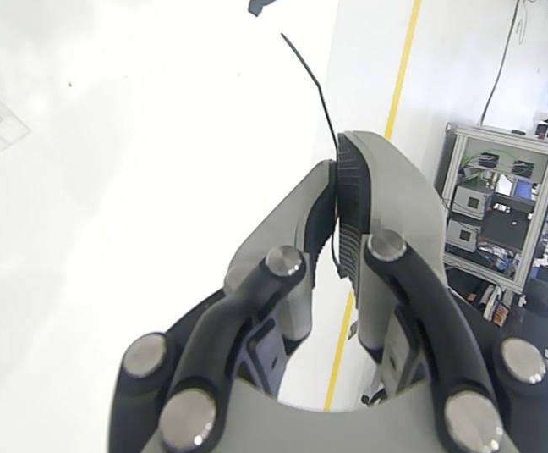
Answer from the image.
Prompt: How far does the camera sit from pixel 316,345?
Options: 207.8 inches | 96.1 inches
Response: 96.1 inches

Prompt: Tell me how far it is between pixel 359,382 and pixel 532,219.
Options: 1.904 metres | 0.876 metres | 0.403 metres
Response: 1.904 metres

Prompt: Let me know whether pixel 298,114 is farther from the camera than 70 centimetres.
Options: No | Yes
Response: No

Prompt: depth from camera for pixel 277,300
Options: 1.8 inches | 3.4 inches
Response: 3.4 inches

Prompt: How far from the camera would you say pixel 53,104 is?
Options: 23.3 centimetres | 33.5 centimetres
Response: 33.5 centimetres

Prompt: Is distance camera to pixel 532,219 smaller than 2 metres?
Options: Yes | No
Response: No

